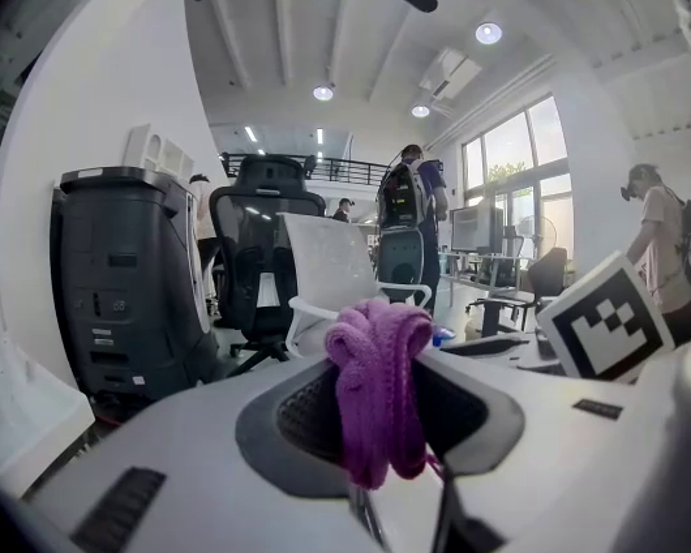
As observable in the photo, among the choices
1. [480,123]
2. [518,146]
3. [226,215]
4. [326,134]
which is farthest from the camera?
[326,134]

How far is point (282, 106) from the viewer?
14.767 feet

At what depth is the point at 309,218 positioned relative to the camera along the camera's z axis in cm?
80.8

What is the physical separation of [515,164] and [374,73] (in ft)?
14.47

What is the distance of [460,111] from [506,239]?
14.495 feet

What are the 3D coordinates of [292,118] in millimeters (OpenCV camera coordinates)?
(-1715, -4611, 4744)

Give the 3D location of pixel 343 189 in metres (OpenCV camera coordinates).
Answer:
(-0.097, -2.486, 5.337)

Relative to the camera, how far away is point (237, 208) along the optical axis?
2.499ft

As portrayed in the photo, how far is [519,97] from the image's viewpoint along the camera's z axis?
2175 millimetres

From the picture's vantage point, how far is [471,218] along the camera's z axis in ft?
5.08

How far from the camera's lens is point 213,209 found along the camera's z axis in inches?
29.24

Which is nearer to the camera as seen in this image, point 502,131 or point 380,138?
point 502,131

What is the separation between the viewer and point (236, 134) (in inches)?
197.80

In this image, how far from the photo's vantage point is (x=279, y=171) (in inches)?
29.79

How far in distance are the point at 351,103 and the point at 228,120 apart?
3678 millimetres

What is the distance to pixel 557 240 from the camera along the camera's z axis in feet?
8.11

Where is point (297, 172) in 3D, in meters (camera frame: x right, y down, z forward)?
(-0.227, -0.464, 0.820)

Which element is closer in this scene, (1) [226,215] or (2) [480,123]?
(1) [226,215]

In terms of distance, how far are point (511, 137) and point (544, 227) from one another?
239.6cm

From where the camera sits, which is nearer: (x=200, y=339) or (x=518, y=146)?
(x=200, y=339)

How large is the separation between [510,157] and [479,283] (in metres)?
4.07

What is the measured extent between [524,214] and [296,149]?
710.8cm

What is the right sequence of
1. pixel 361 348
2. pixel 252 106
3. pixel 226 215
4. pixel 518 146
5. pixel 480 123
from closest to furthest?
1. pixel 361 348
2. pixel 226 215
3. pixel 518 146
4. pixel 480 123
5. pixel 252 106
